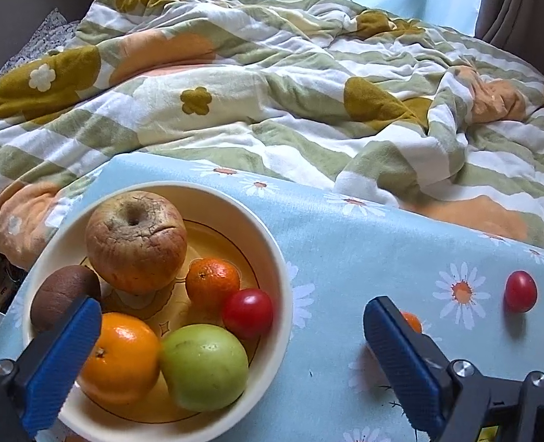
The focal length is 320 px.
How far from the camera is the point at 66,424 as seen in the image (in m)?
0.141

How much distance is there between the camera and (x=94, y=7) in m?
0.725

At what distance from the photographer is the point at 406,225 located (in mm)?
258

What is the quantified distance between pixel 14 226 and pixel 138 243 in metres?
0.558

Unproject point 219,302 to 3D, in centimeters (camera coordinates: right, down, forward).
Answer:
(-3.3, 5.2, 19.7)

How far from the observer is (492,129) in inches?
23.34

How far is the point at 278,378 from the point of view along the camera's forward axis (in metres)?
0.197

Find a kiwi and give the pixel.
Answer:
[62, 302]

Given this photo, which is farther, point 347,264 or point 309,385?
point 347,264

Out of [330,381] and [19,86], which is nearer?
[330,381]

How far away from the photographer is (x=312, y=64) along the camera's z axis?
0.644m

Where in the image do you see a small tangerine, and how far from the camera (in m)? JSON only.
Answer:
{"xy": [211, 282], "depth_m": 0.198}

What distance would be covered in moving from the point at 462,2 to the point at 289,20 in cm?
85.6

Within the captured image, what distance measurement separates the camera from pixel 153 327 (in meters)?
0.211

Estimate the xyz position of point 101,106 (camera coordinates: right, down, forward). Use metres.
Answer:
(-0.366, -0.252, 0.593)

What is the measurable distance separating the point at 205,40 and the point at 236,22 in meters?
0.095

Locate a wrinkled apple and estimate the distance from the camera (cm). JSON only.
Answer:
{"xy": [135, 239], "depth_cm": 18.1}

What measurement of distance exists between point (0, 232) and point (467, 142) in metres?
1.014

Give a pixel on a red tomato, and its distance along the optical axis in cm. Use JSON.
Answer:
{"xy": [247, 314], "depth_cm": 18.7}

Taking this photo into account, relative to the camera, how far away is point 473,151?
57.1cm

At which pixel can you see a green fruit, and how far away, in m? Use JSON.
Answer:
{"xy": [203, 366], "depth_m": 0.152}

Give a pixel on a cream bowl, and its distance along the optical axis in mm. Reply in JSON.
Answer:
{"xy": [271, 240], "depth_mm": 213}

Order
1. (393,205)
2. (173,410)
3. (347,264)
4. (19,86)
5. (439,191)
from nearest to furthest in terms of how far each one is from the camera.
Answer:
1. (173,410)
2. (347,264)
3. (393,205)
4. (439,191)
5. (19,86)
